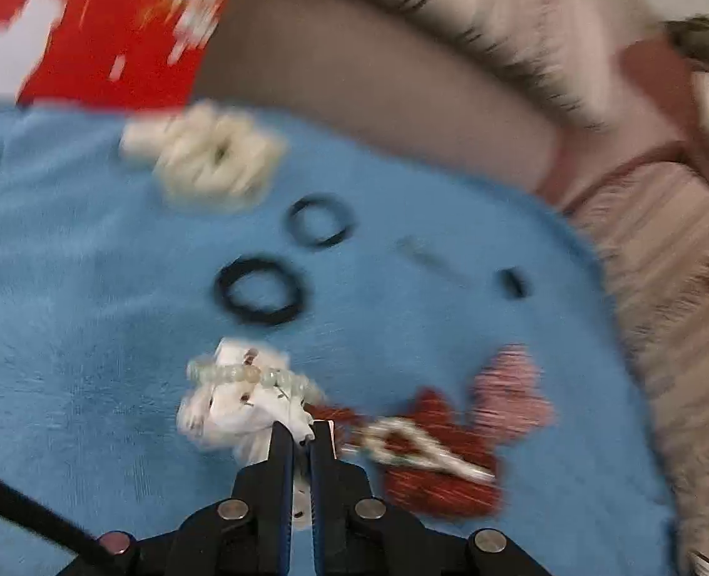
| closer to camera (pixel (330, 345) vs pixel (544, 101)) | pixel (330, 345) |
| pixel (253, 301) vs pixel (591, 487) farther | pixel (591, 487) |
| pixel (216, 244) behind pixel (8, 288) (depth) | 95 millimetres |
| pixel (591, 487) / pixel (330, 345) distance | 317 millimetres |
